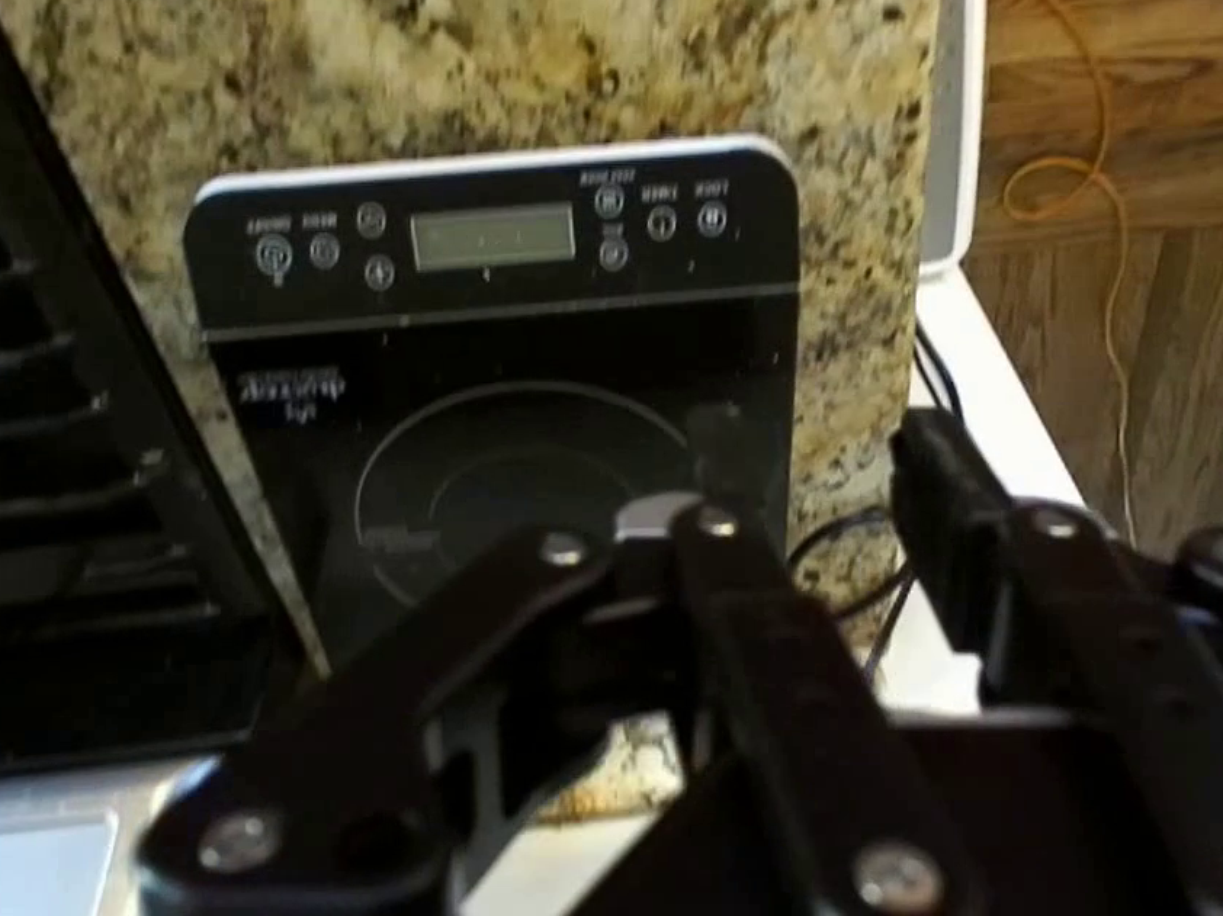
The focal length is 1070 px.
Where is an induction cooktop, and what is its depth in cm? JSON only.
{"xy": [514, 381], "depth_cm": 54.2}
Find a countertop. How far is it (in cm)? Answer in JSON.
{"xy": [514, 16], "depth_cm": 48.8}
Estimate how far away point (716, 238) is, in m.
0.507
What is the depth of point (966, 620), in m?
0.143
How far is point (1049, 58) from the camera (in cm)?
148.9
